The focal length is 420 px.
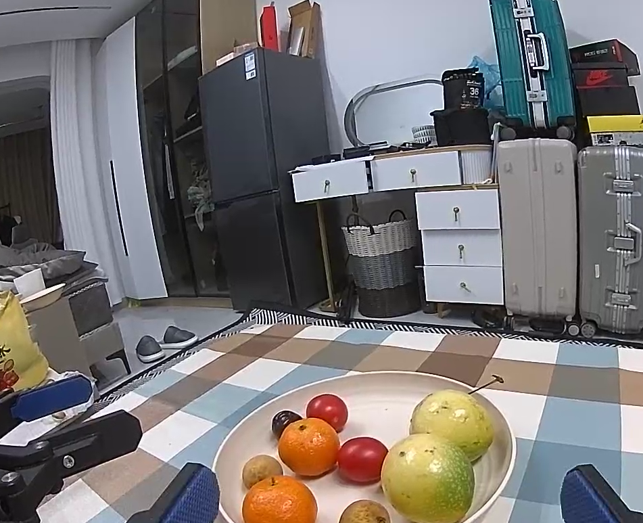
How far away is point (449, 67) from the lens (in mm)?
1959

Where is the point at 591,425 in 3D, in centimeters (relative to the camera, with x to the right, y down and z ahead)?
(19.7, 11.3, 23.9)

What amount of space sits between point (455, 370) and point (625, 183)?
1306 mm

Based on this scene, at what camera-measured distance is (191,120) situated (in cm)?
262.1

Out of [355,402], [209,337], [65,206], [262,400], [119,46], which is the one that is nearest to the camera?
[355,402]

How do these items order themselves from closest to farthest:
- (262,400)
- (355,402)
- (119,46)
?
(355,402) < (262,400) < (119,46)

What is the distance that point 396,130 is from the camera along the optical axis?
7.217 feet

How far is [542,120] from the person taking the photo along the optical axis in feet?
4.544

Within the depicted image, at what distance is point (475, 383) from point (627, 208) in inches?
51.71

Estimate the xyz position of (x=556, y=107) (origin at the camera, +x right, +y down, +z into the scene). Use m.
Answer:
(0.854, -0.648, 1.347)

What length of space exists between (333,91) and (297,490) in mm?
2497

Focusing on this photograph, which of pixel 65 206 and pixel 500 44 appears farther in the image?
pixel 65 206

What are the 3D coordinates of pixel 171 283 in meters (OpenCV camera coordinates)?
(-1.198, 0.130, 3.164)

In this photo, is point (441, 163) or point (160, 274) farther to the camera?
point (160, 274)

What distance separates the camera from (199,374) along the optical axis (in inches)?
18.61

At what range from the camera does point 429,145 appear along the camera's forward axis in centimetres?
177.5

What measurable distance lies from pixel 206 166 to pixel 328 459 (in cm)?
262.9

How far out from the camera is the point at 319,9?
2.329 meters

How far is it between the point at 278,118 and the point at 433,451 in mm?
2159

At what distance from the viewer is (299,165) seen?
2.280 m

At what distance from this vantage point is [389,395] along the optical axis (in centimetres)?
32.5

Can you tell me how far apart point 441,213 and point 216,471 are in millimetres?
1574

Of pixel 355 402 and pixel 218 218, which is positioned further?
pixel 218 218
